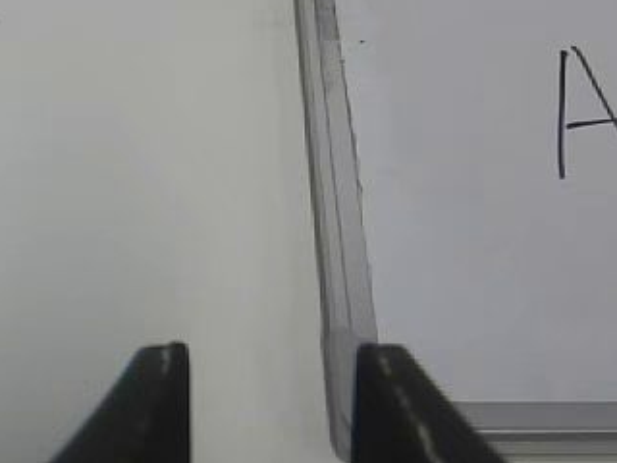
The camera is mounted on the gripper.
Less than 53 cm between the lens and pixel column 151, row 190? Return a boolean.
True
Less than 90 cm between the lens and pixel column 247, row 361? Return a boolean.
True
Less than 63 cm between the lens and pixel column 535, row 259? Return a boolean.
True
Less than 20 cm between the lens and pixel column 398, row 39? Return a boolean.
False
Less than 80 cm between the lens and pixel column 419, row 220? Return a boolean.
True
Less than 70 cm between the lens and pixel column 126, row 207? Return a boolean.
True
